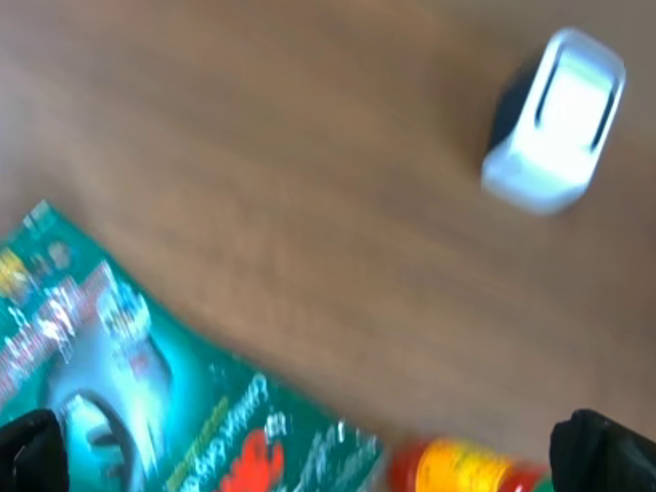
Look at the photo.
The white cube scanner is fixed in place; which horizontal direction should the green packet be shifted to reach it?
right
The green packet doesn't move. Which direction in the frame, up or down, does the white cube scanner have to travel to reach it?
down
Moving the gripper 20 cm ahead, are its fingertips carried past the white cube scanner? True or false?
False
